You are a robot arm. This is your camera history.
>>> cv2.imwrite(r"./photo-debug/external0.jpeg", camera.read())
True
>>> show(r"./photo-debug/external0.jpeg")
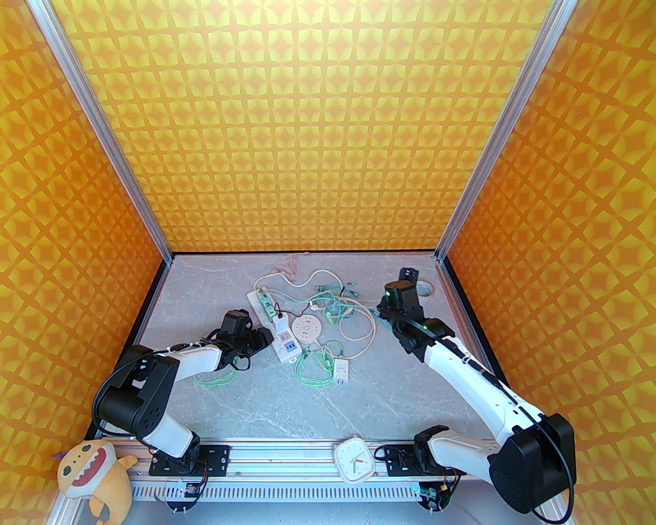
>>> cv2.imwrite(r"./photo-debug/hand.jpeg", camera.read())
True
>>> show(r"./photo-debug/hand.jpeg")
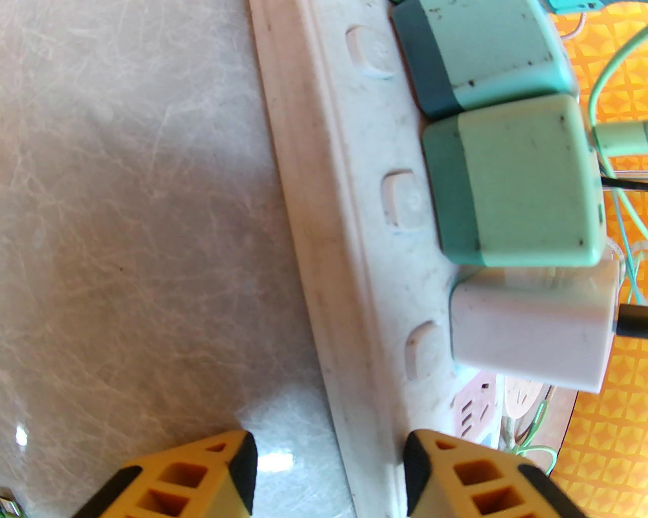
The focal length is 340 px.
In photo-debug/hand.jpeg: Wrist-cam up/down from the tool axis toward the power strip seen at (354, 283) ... up
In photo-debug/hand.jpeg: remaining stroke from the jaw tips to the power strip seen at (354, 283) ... 0.6 cm
